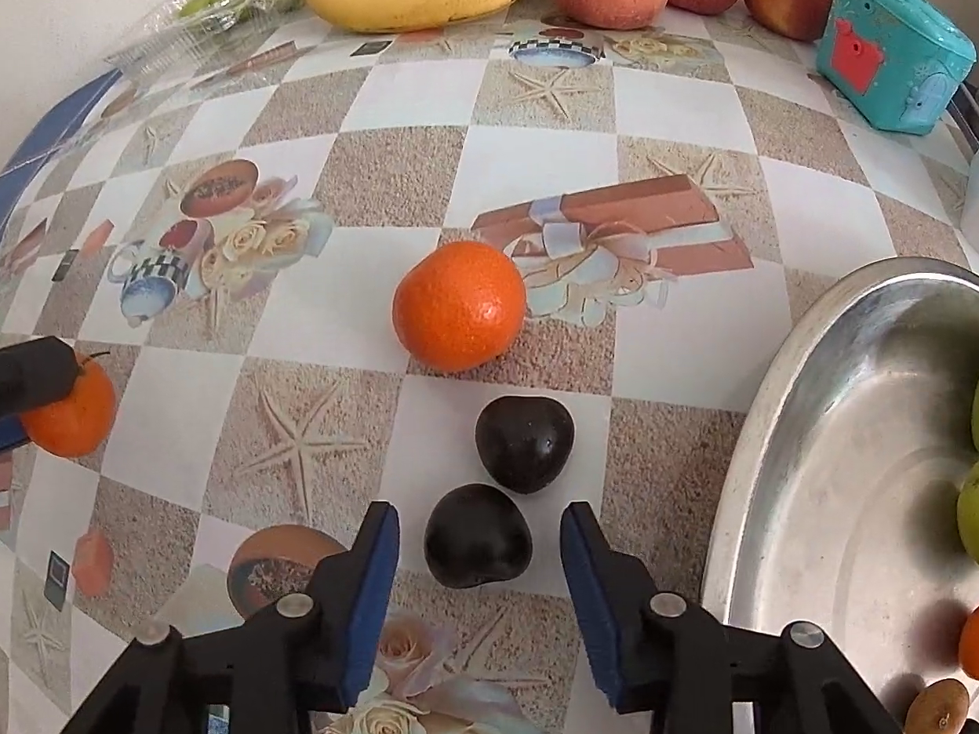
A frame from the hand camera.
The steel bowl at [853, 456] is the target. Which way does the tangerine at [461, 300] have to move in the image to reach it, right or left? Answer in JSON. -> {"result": "right"}
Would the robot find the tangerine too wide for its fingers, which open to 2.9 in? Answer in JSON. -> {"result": false}
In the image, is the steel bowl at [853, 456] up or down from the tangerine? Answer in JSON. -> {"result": "down"}
